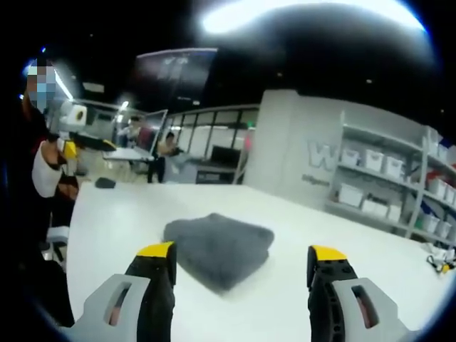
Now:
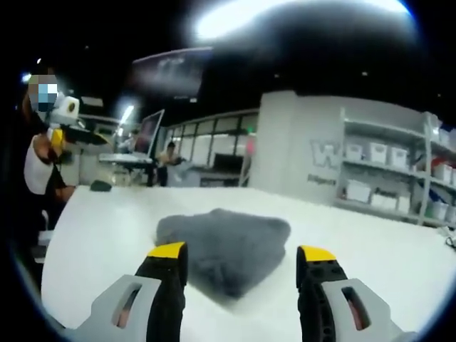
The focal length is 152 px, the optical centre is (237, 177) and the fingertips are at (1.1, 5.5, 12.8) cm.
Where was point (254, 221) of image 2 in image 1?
[244, 228]
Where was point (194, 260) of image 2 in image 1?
[197, 259]
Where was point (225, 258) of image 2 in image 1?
[220, 257]
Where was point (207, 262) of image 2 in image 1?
[207, 260]
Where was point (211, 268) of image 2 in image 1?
[210, 266]
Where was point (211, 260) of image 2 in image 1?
[210, 259]
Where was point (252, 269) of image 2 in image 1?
[241, 268]
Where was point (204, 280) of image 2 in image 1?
[205, 276]
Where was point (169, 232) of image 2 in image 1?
[175, 236]
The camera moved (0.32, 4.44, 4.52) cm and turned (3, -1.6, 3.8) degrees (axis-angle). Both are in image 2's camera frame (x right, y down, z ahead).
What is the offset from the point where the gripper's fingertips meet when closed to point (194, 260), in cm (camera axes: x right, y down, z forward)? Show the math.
In image 1: (197, 259)
Lens distortion: noticeable, but triangulation still works here
Corrected for the turn = (197, 259) rotated by (-3, 1.6, -3.8) degrees = (206, 271)
Parallax in x = 206 − 194 = 12 px
Pixels from centre = 206 − 237 = -31 px
Depth = (focal length × move right − pixels from centre × move ahead) ÷ parallax = (152 × 0.32 − (-31) × 4.52) ÷ 12 = (48.64 − (-140.12)) ÷ 12 = 188.76 ÷ 12 = 15.7 cm
Right of the camera ≈ -5.2 cm
Down from the camera ≈ 10.0 cm
Offset = (right, down, depth) − fingertips = (-5.2, 10.0, 15.7) − (1.1, 5.5, 12.8) = (-6.3, 4.5, 2.9) cm
Between the fingers? no
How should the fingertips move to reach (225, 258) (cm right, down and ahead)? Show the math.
In image 1: (220, 257)
Lens distortion: too large to triangulate
Estimated depth ≈ 16.5 cm
Right of the camera ≈ -1.4 cm
Down from the camera ≈ 9.9 cm
Offset = (right, down, depth) − fingertips = (-1.4, 9.9, 16.5) − (1.1, 5.5, 12.8) = (-2.5, 4.4, 3.7) cm
Between the fingers? no
